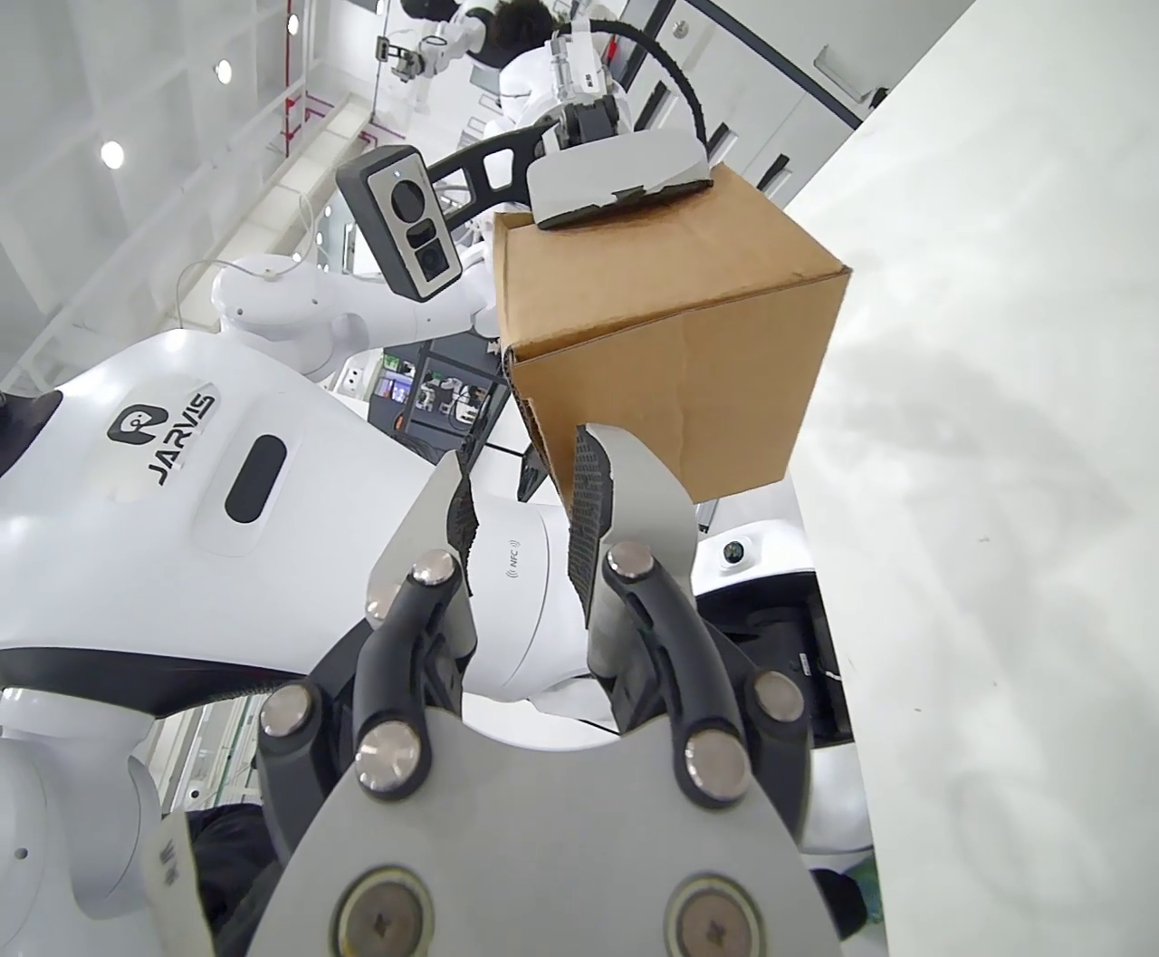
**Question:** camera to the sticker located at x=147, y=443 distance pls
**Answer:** 274 mm

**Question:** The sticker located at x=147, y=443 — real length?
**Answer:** 98 mm

